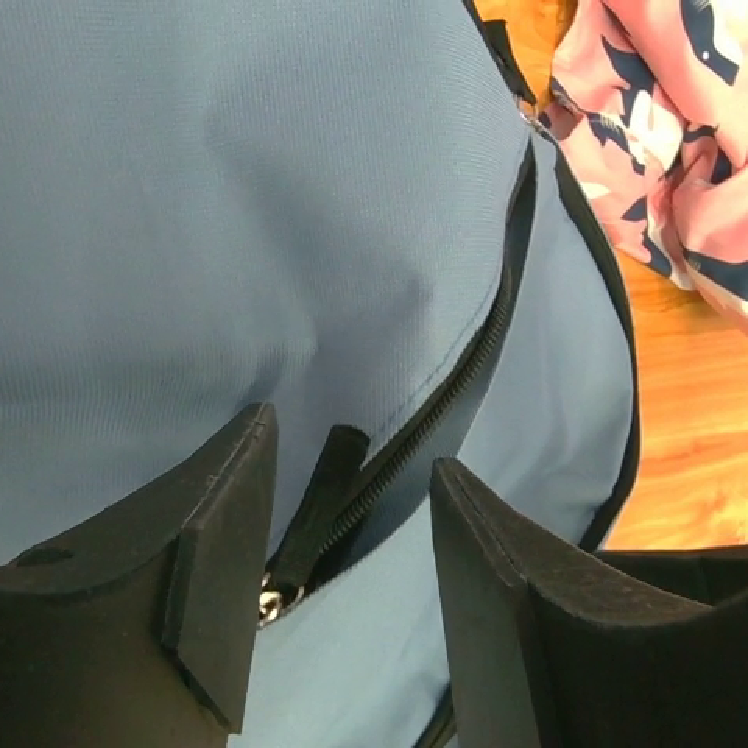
How far forward is the bag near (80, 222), measured from the fingertips along where the gripper points? Round it.
Answer: 0.03 meters
left shift needed to align gripper with the bag? (Y/N)
Answer: Y
